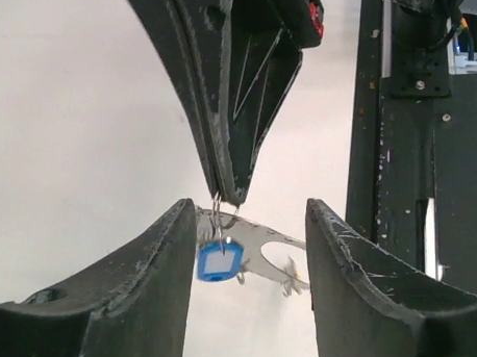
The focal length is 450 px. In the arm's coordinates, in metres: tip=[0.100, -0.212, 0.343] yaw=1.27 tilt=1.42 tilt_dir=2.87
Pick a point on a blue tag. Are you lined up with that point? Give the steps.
Blue tag: pixel (220, 263)
Where the gripper would land if lowered straight down: (316, 347)
Gap right in the picture: about -0.029 m
Gap up in the picture: about 0.007 m
Picture right, in the arm's axes = (cos(yaw), sin(yaw)) = (cos(1.27), sin(1.27)) = (0.296, 0.955)
Picture up, in the arm's axes = (-sin(yaw), cos(yaw)) = (-0.955, 0.296)
Move = gap right * picture right + gap up * picture up = -0.029 * (0.296, 0.955) + 0.007 * (-0.955, 0.296) = (-0.015, -0.026) m
Target = tip + move = (0.100, -0.212) + (-0.015, -0.026) = (0.085, -0.238) m
Distance to move = sqrt((-0.015)^2 + (-0.026)^2) = 0.030 m
Lined up (within 0.02 m)? 0.030 >= 0.02, so no
